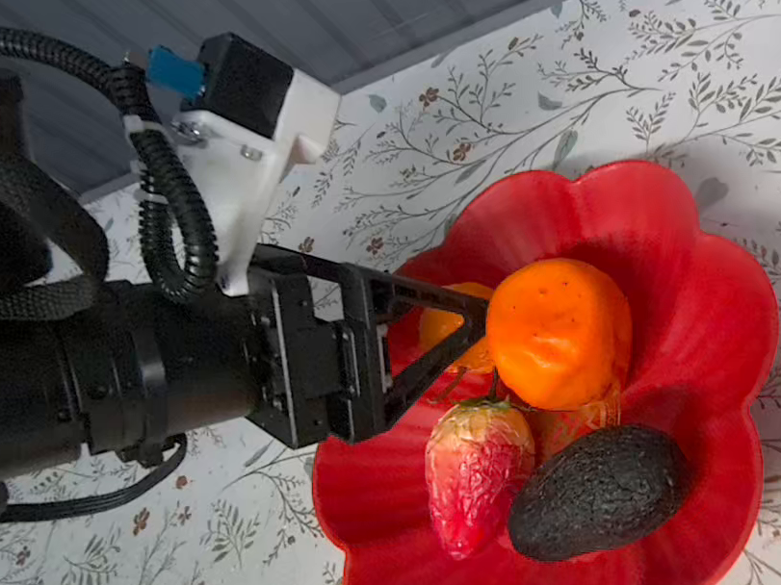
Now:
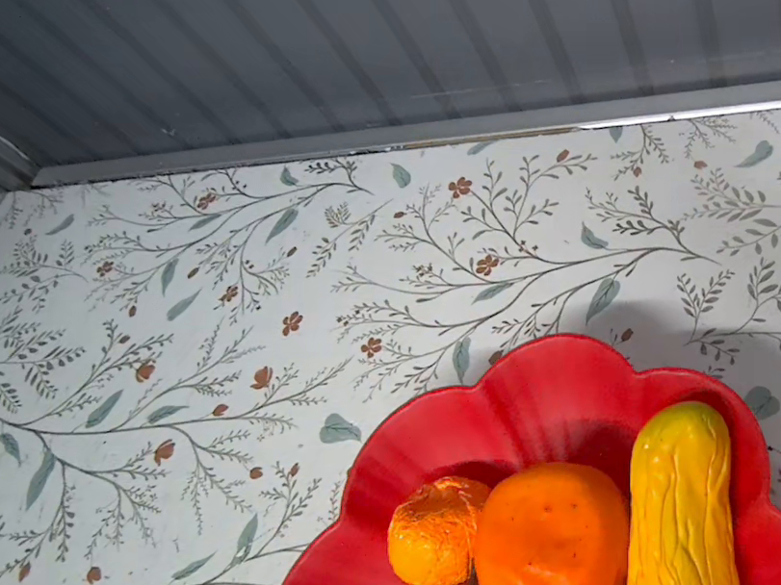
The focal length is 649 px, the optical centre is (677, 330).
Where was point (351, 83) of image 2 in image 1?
[321, 35]
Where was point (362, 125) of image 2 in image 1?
[339, 77]
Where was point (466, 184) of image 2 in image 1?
[434, 92]
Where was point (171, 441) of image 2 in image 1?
hidden
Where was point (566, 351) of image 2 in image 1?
[527, 176]
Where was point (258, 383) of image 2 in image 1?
hidden
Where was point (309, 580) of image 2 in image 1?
hidden
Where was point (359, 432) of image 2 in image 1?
hidden
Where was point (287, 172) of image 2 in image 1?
hidden
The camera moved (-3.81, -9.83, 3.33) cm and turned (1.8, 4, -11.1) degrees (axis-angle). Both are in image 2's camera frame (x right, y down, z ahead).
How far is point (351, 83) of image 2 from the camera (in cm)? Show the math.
Match in image 1: (321, 35)
Lens distortion: small, but non-square pixels can throw off triangulation
Depth ≈ 52.5 cm
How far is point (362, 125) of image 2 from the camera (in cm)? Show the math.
Match in image 1: (339, 77)
Lens distortion: small, but non-square pixels can throw off triangulation
Depth ≈ 56.8 cm
